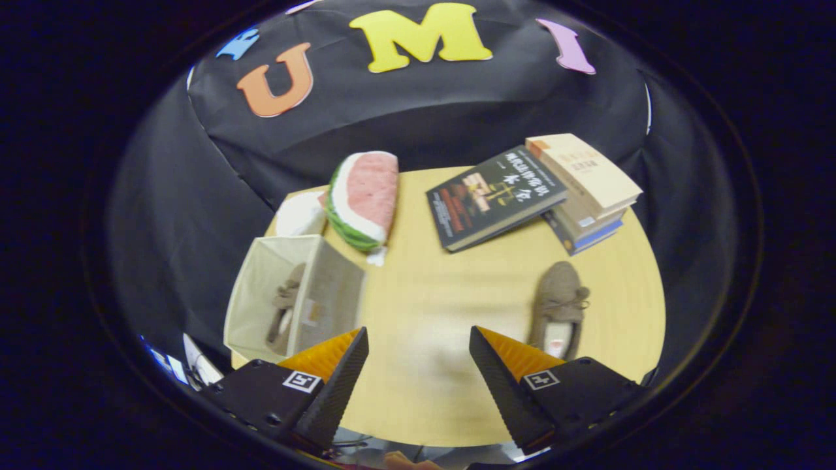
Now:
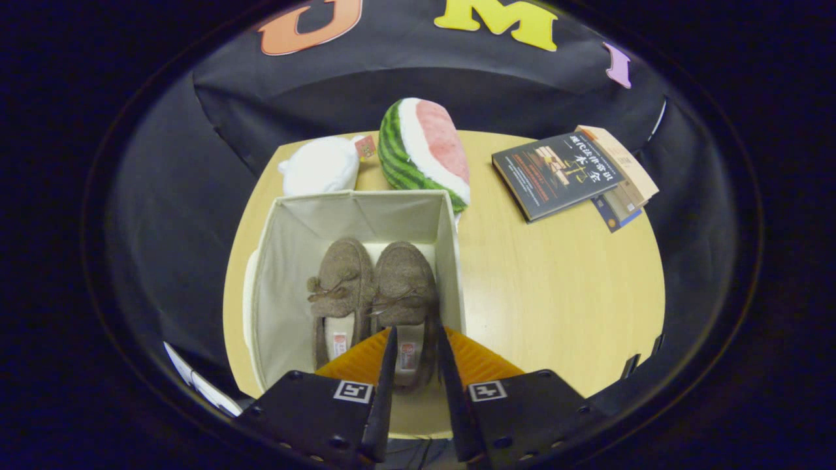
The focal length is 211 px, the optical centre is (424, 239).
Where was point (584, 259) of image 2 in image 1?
[516, 289]
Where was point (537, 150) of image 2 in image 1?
[464, 179]
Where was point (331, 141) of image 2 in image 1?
[304, 197]
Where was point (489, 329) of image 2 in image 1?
[389, 343]
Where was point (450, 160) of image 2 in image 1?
[363, 208]
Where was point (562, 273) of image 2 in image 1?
[478, 302]
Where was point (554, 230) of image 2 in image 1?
[480, 258]
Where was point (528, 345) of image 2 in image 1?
[424, 366]
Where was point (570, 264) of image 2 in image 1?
[492, 293]
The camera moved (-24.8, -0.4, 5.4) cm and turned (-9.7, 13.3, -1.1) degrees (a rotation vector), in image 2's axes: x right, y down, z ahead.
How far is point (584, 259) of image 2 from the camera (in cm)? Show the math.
In image 1: (516, 289)
Lens distortion: too large to triangulate
Depth by eye ≈ 33.5 cm
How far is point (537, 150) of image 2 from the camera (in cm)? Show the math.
In image 1: (464, 179)
Lens distortion: too large to triangulate
Depth by eye ≈ 36.7 cm
